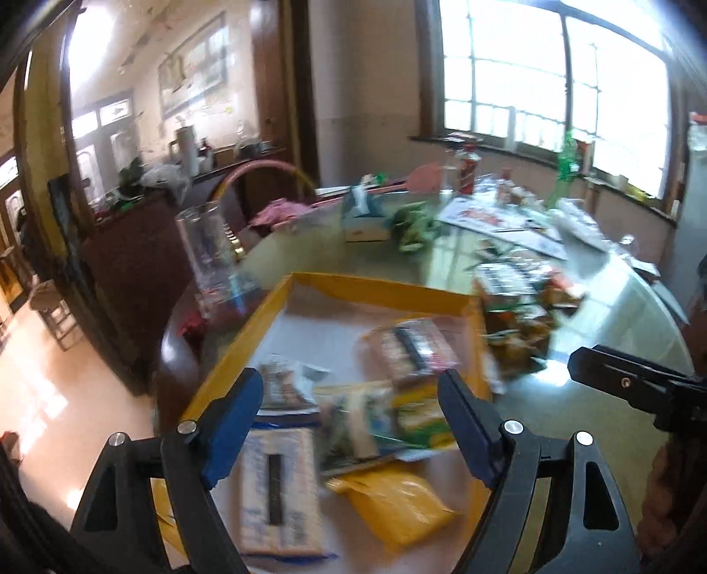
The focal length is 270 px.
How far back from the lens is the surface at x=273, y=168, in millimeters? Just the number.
1373

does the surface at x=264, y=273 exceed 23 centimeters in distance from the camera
yes

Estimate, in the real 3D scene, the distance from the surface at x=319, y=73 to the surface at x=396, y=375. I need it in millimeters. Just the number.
2051

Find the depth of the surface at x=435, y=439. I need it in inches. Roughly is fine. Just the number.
7

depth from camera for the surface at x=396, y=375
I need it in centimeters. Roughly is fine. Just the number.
23

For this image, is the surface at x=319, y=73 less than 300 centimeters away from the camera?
yes

